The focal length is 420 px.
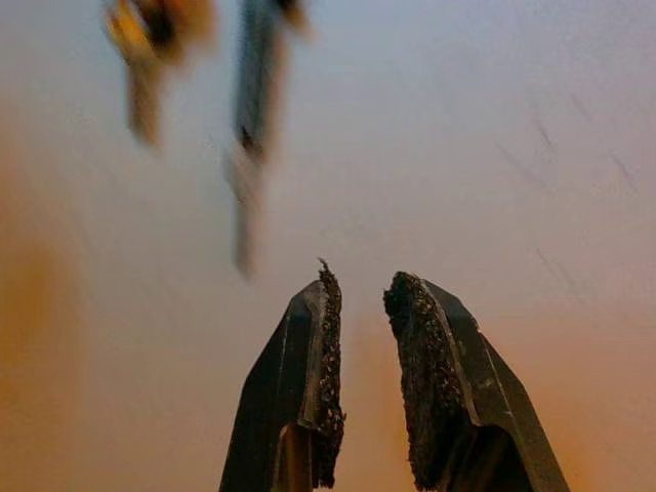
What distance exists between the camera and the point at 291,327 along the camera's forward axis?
0.082m

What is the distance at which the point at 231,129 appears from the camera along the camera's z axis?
0.467ft

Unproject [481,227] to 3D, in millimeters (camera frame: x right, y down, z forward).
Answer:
(41, -1, 116)

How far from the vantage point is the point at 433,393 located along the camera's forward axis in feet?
0.247

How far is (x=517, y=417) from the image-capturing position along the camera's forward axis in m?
0.066

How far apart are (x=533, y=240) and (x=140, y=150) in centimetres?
13.7

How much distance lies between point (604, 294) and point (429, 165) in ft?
0.190

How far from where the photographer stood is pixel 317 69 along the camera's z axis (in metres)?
0.123

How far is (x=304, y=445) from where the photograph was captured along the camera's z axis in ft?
0.221

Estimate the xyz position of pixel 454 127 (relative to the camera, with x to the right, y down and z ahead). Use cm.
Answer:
(3.3, -2.9, 11.5)

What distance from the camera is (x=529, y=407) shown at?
0.225ft

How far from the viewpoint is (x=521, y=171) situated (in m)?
0.112

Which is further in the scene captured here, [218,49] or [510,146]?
[218,49]

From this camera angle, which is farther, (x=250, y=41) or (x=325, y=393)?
(x=250, y=41)

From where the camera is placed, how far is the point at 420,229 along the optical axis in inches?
4.74

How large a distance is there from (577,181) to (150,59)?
0.145 metres

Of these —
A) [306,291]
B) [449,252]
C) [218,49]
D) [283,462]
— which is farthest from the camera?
[218,49]

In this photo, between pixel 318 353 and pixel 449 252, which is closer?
pixel 318 353

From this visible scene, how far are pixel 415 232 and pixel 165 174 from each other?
3.69 inches

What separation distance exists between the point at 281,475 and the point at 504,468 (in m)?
0.035

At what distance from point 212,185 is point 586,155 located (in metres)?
0.115

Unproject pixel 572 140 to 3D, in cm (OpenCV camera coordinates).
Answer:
(6.1, -2.3, 10.8)

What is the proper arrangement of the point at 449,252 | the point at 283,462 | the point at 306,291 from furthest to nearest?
the point at 449,252 > the point at 306,291 > the point at 283,462
